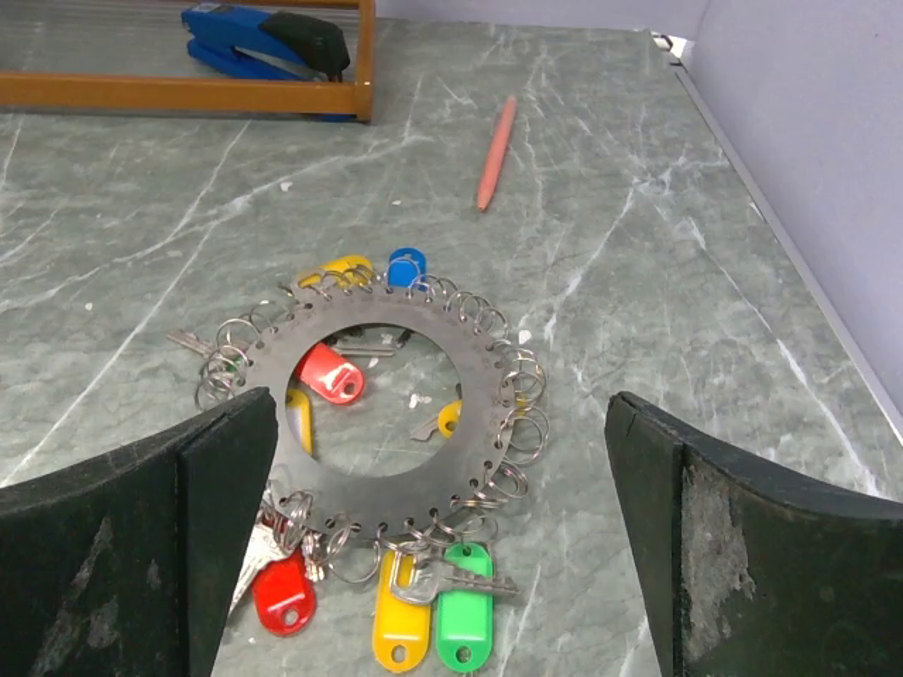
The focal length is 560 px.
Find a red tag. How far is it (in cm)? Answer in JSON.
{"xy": [284, 591], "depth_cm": 22.3}
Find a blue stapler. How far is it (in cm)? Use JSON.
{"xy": [230, 34], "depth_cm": 41.6}
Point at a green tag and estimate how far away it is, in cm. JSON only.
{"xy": [466, 612], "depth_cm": 22.3}
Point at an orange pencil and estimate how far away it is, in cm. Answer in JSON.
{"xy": [500, 141], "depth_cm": 41.4}
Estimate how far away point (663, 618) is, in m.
0.108
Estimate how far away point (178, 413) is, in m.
0.270
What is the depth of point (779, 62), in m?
0.448
